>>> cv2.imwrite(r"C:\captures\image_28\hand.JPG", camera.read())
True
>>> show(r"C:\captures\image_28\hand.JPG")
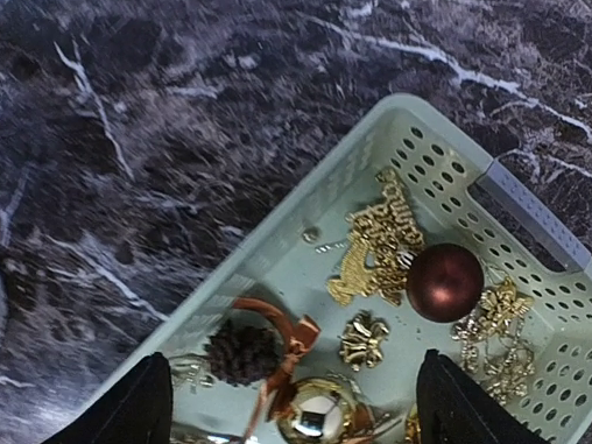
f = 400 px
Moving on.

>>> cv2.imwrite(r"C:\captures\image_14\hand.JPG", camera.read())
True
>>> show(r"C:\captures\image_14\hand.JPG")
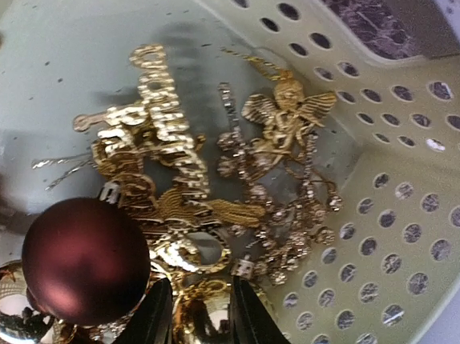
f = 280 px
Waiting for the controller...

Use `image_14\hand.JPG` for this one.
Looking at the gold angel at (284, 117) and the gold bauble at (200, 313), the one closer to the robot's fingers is the gold bauble.
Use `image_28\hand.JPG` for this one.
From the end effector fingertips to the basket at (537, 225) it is 0.157 metres.
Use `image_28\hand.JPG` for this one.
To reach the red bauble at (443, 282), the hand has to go right.
